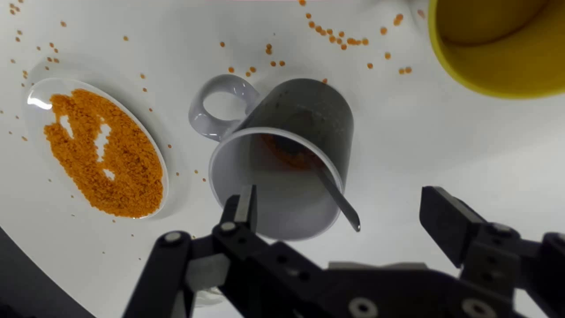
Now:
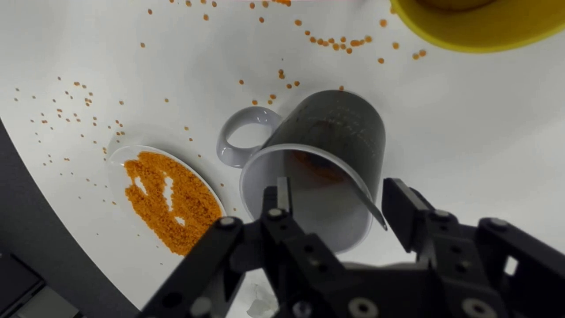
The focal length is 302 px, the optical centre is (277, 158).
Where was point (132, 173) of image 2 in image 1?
[58, 110]
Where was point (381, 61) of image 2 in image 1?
[370, 66]
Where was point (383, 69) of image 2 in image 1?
[370, 73]
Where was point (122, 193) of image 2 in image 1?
[39, 130]
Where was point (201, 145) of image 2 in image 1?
[156, 100]
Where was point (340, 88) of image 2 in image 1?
[324, 80]
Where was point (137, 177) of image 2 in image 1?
[64, 116]
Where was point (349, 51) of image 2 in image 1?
[344, 47]
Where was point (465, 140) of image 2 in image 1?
[417, 156]
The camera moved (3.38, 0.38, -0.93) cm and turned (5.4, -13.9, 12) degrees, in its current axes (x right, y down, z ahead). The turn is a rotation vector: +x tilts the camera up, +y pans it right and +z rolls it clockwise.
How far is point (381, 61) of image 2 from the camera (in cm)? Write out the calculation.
Match in image 1: (370, 66)
Lens distortion: small
Without the rotation = (370, 66) rotated by (-5.4, 13.9, -12) degrees = (433, 62)
Disparity in x = 433 - 381 = 52 px
Pixels from centre = 433 - 277 = 156 px
Depth = (focal length · move right - pixels from centre · move ahead) / disparity = (302 · 3.38 - 156 · (-0.93)) / 52 = (1020.76 - (-145.08)) / 52 = 1165.84 / 52 = 22.4 cm
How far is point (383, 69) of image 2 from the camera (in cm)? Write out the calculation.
Match in image 1: (370, 73)
Lens distortion: small
Without the rotation = (370, 73) rotated by (-5.4, 13.9, -12) degrees = (435, 69)
Disparity in x = 435 - 383 = 52 px
Pixels from centre = 435 - 277 = 158 px
Depth = (focal length · move right - pixels from centre · move ahead) / disparity = (302 · 3.38 - 158 · (-0.93)) / 52 = (1020.76 - (-146.94)) / 52 = 1167.7 / 52 = 22.5 cm
